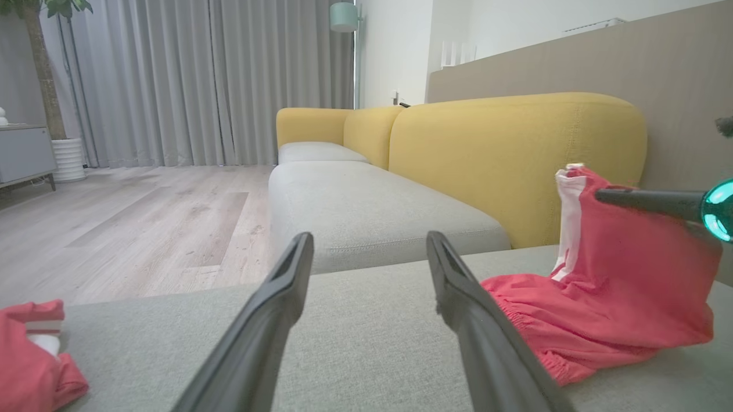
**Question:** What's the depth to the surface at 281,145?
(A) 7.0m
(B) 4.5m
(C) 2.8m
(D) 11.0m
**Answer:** C

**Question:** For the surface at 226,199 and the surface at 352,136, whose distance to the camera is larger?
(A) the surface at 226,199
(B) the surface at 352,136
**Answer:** B

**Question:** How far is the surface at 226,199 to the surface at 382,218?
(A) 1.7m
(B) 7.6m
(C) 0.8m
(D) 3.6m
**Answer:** A

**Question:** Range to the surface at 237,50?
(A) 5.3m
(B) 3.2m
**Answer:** B

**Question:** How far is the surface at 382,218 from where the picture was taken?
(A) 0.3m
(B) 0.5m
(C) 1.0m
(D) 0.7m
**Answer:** D

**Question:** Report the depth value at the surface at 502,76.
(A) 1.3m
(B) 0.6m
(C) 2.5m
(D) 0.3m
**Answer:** A

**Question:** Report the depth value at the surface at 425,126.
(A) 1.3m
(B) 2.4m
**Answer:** A

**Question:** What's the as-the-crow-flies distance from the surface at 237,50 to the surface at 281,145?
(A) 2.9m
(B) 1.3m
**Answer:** B

